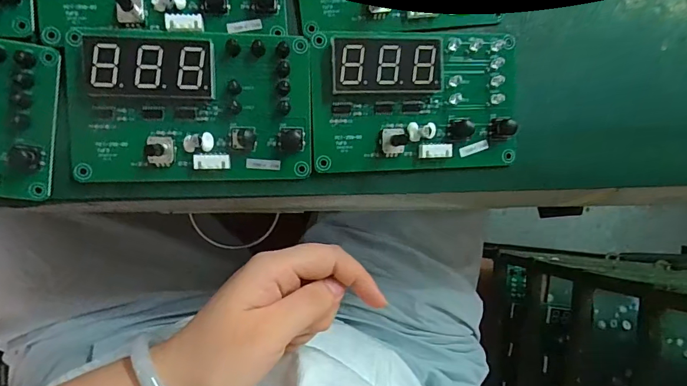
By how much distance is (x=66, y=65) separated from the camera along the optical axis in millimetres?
214

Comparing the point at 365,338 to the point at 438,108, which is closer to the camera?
the point at 438,108

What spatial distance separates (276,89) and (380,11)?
0.073m

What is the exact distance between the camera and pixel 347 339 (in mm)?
364

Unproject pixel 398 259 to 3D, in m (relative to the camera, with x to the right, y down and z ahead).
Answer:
(0.054, 0.066, 0.422)

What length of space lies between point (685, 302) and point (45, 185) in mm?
593

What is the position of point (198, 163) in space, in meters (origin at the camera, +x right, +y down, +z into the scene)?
(-0.075, -0.015, 0.222)

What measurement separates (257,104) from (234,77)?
0.018m

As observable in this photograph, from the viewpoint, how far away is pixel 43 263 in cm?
39.7

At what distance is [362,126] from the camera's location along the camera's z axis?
240mm

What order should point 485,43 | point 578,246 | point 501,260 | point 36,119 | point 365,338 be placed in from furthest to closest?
point 578,246 > point 501,260 > point 365,338 > point 485,43 > point 36,119

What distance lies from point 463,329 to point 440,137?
0.275 m

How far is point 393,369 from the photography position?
372 mm

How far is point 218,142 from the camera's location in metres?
0.228

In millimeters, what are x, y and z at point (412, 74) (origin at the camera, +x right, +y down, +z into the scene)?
(37, -65, 234)

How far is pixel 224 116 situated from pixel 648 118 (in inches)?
10.52

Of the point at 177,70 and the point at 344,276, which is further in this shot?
the point at 344,276

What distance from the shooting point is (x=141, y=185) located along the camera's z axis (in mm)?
228

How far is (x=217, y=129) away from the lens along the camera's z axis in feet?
0.746

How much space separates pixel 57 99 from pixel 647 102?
350 mm

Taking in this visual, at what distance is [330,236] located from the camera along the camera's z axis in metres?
0.463

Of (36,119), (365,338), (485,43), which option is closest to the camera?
(36,119)

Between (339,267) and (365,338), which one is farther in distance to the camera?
(365,338)
